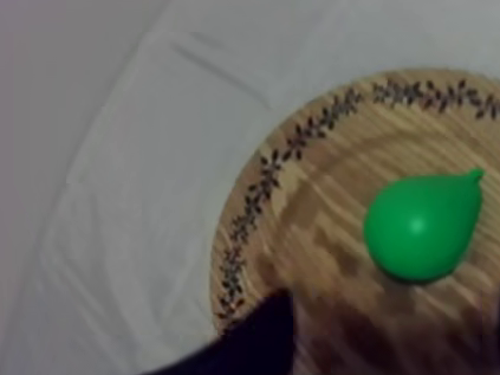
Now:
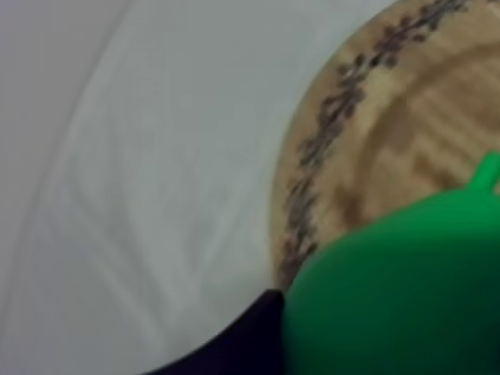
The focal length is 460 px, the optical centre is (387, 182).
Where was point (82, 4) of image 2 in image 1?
[72, 90]
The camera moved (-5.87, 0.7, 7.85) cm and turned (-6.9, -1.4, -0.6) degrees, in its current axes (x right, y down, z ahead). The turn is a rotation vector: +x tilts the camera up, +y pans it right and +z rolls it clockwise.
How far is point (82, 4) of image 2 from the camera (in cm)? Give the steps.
Match in image 1: (72, 90)
Lens distortion: too large to triangulate
Depth ~ 30.9 cm
